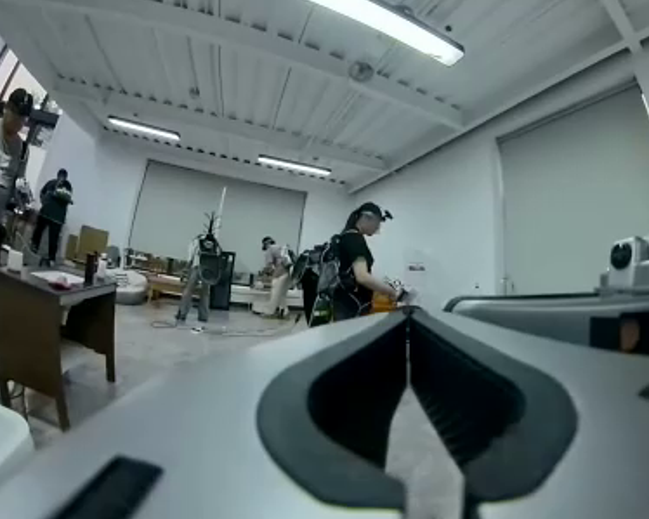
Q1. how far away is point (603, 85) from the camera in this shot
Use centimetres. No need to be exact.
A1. 99cm

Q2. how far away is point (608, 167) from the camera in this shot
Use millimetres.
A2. 1159mm

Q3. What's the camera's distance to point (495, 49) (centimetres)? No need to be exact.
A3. 133cm

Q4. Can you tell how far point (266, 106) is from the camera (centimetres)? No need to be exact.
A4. 297cm

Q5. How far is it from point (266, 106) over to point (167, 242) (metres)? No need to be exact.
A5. 3.35m

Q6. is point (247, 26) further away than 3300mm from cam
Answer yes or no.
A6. no

